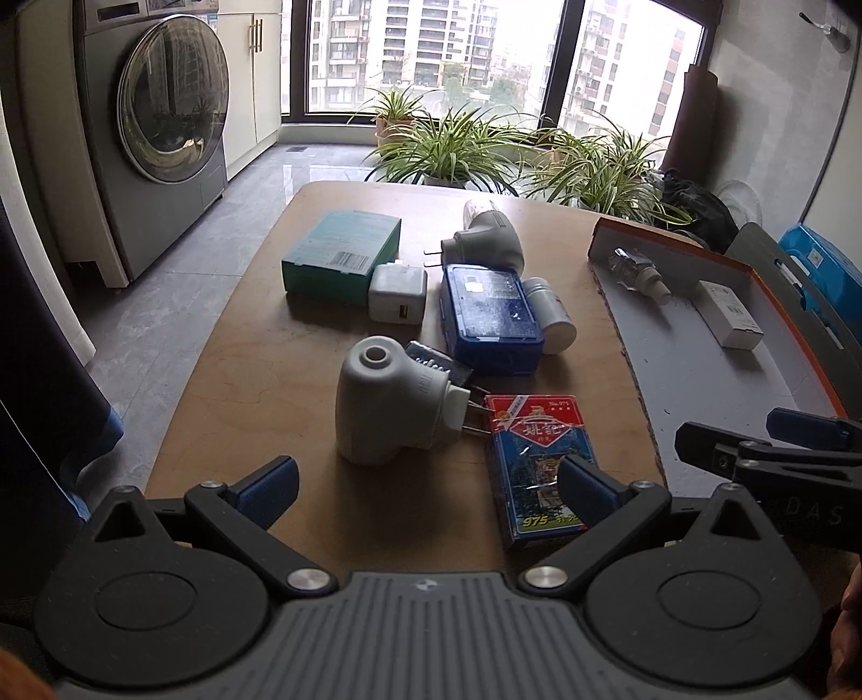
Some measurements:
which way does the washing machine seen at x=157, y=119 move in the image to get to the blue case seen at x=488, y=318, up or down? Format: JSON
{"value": "down"}
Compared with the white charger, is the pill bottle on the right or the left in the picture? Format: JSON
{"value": "right"}
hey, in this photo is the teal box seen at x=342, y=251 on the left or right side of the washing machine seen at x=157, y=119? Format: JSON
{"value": "right"}
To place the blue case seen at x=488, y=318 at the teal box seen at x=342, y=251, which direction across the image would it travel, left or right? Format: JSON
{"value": "left"}
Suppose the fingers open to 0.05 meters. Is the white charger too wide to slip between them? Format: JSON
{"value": false}
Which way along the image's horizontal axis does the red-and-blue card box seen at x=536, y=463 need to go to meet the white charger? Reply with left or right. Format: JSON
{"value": "left"}
